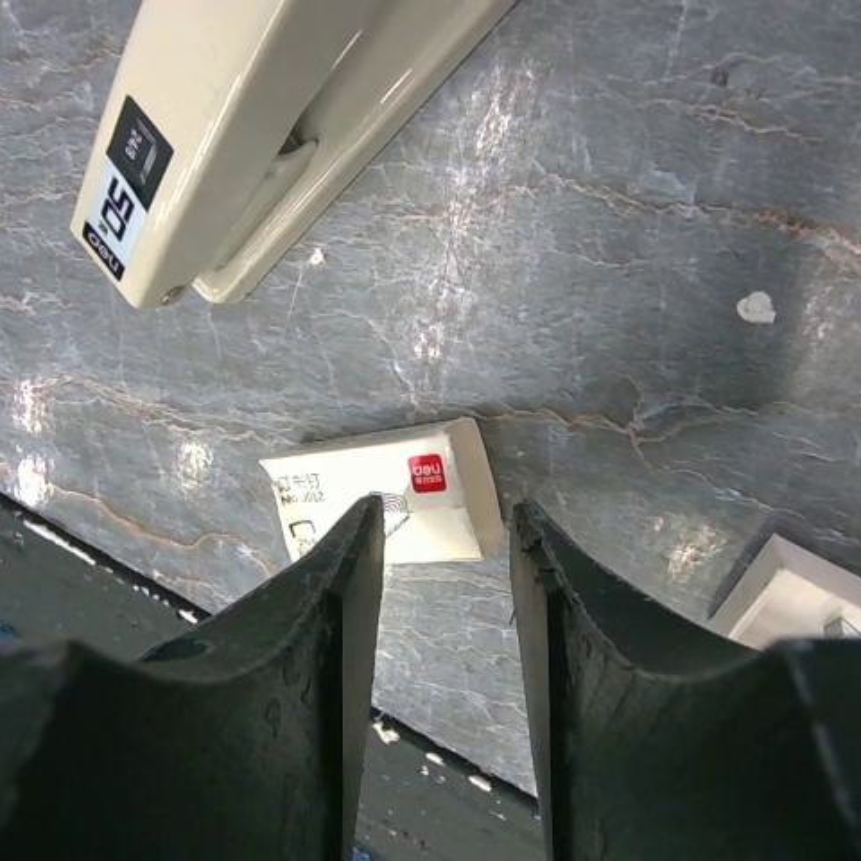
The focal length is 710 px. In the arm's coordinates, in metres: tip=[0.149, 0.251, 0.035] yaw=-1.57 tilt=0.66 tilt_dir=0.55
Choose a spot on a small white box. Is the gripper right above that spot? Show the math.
Small white box: pixel (431, 476)
Where the gripper would land: (459, 499)
Offset right in the image ≈ -0.007 m
Offset up in the image ≈ 0.005 m
Image right, in the arm's axes = (cos(yaw), sin(yaw)) = (cos(-1.57), sin(-1.57)) = (0.001, -1.000)
Image up, in the arm's axes = (-sin(yaw), cos(yaw)) = (1.000, 0.001)
Move = offset right × image right + offset up × image up = -0.007 × (0.001, -1.000) + 0.005 × (1.000, 0.001) = (0.005, 0.007) m
Target = tip + move = (0.149, 0.251) + (0.005, 0.007) = (0.154, 0.258) m
Length of the move = √(0.005² + 0.007²) = 0.009 m
Lined up (within 0.02 m)? 0.009 < 0.02, so yes
